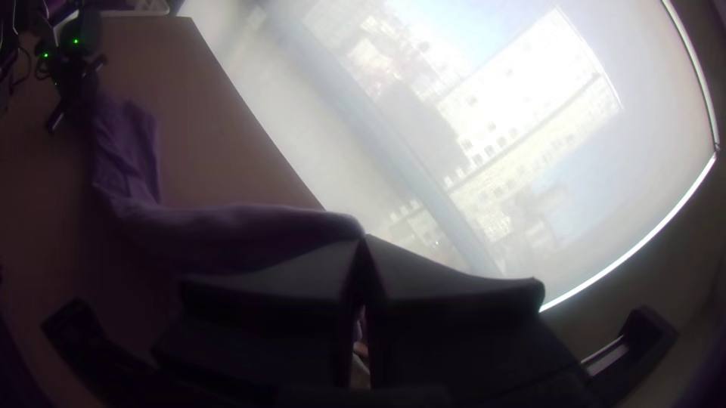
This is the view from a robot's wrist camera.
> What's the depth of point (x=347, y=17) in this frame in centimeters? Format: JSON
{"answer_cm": 63.2}
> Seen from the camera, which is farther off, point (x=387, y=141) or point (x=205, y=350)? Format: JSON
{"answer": "point (x=387, y=141)"}
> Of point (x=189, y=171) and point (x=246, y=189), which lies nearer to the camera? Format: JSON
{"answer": "point (x=189, y=171)"}
